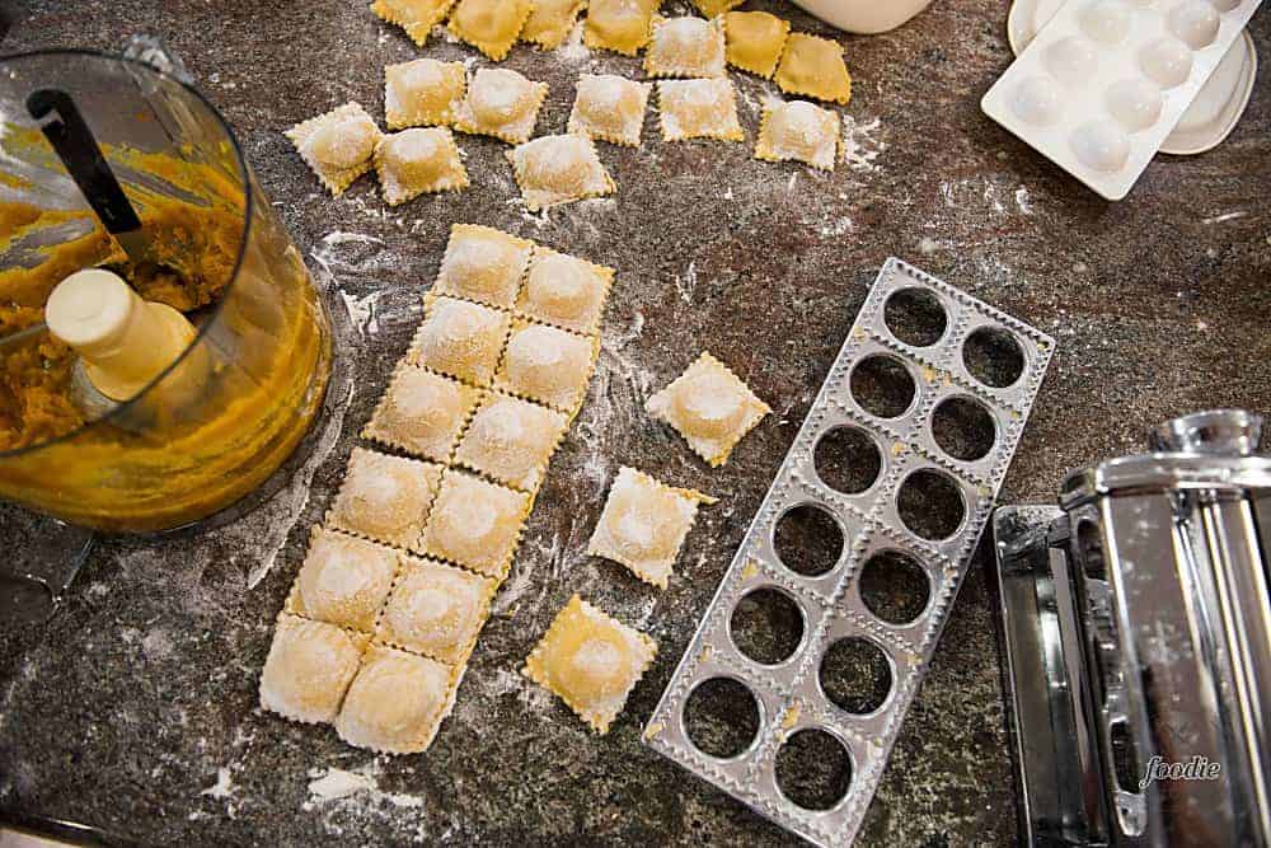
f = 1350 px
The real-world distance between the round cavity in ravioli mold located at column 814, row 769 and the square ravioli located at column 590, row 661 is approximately 127 millimetres.
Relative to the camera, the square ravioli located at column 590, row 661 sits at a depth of 679 millimetres.
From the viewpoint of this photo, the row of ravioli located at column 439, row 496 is 715 millimetres away.
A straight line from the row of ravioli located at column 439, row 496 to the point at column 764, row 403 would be 184 millimetres long.
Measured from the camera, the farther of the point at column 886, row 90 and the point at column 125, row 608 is the point at column 886, row 90.
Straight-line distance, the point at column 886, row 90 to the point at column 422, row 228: 290 millimetres.
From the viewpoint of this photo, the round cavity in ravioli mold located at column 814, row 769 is 687 millimetres away.
